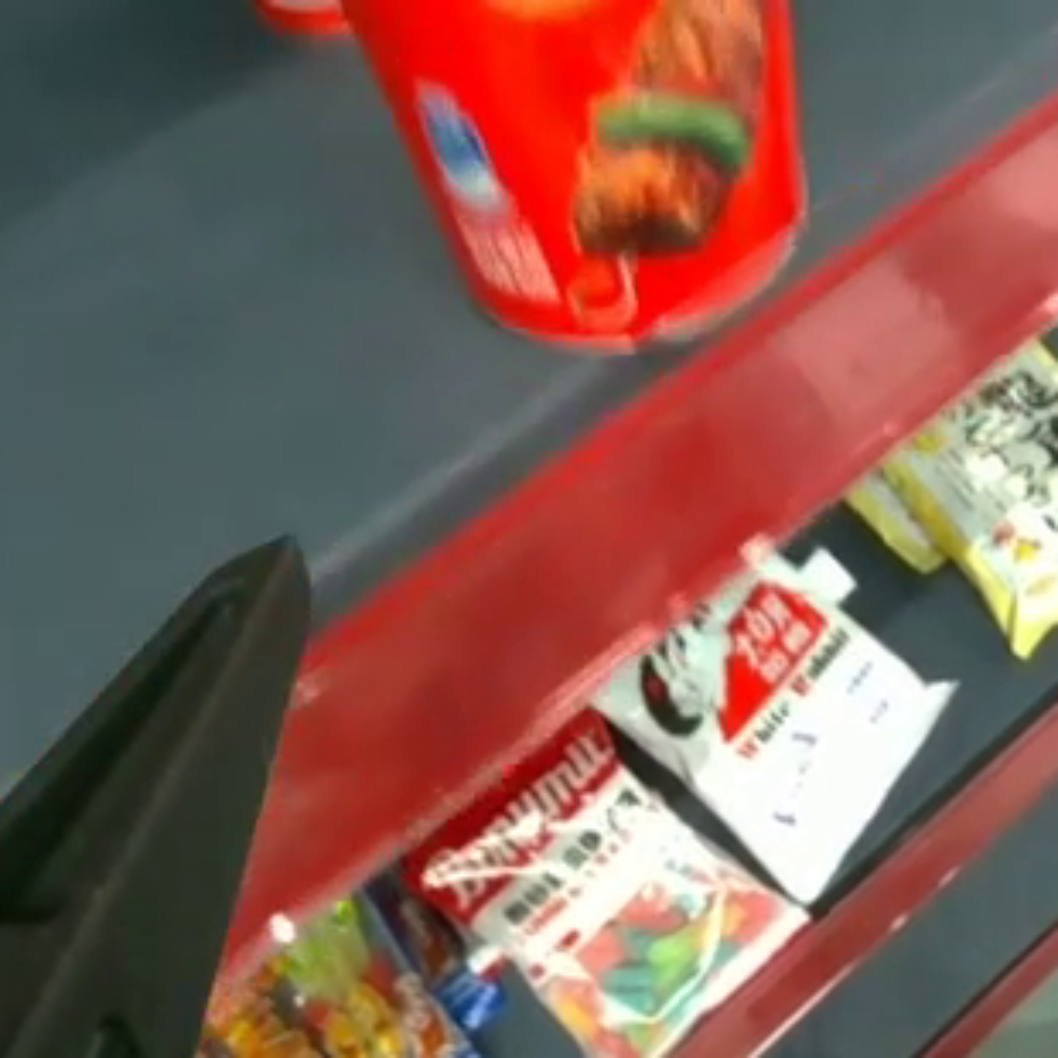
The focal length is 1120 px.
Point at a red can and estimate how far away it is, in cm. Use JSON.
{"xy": [581, 155], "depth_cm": 16.0}
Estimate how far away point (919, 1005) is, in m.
0.924
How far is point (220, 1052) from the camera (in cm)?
54.8
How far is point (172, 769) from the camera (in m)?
0.093
